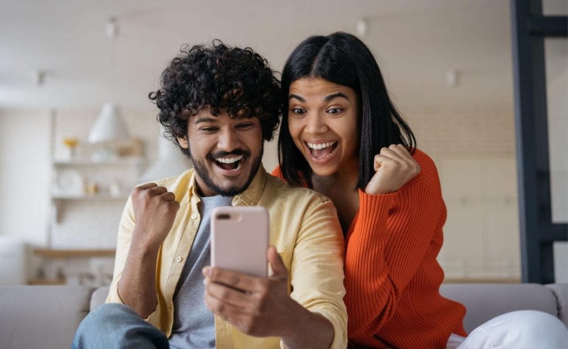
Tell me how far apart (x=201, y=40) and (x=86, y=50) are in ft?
3.62

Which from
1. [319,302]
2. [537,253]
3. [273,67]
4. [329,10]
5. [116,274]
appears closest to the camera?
[319,302]

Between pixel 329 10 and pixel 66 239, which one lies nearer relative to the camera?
pixel 329 10

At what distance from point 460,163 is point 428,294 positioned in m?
6.67

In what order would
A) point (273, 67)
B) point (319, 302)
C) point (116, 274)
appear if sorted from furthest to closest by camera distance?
1. point (273, 67)
2. point (116, 274)
3. point (319, 302)

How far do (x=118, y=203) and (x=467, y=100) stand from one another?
478 centimetres

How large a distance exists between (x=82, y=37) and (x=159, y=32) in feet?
2.26

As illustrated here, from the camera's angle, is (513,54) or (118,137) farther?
(118,137)

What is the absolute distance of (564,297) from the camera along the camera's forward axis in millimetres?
2143

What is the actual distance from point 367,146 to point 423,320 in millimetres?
531

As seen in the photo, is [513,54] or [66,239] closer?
[513,54]

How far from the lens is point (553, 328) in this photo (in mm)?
1410

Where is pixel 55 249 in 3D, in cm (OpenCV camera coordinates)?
(-300, 99, 783)

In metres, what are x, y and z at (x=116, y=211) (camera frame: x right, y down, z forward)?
(-2.23, 0.50, 7.95)

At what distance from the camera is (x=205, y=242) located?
162 centimetres

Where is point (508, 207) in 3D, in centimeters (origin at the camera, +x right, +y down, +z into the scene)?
(302, 45, 805)

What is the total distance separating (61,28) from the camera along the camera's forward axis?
498cm

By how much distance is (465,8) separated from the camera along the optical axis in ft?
15.1

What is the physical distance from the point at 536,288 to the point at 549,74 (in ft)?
3.26

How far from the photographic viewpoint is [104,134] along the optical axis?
532cm

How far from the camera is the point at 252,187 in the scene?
166cm

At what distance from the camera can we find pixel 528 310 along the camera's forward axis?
4.89 ft

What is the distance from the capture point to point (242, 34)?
207 inches
